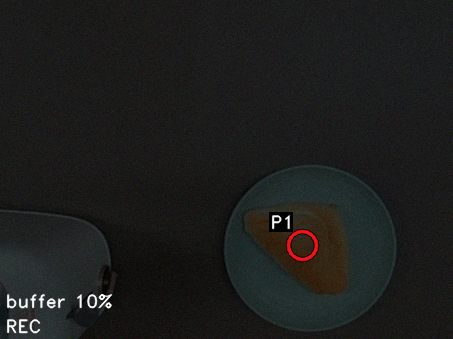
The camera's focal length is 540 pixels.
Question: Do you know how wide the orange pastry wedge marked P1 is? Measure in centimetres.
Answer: My estimate is 10 centimeters.

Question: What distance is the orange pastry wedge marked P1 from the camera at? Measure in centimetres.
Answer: Depth: 60 centimeters.

